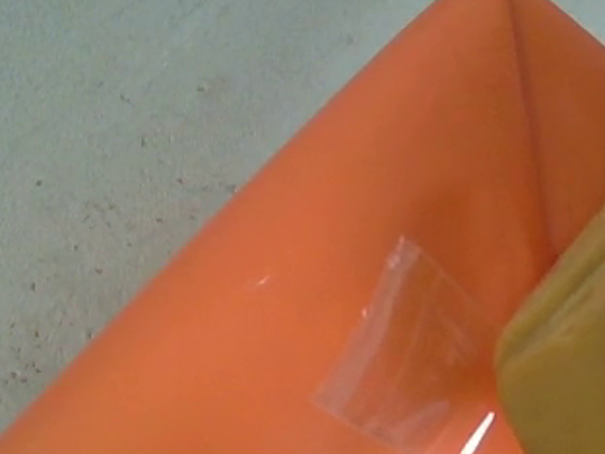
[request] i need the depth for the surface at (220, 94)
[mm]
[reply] Roughly 271 mm.
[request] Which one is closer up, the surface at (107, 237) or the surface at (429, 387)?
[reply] The surface at (429, 387).
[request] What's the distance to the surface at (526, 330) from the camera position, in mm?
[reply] Roughly 82 mm.
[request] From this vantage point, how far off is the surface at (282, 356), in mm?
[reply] Roughly 91 mm.
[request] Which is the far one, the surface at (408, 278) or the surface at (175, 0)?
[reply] The surface at (175, 0).
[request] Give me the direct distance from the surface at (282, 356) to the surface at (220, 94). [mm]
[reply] Roughly 191 mm.
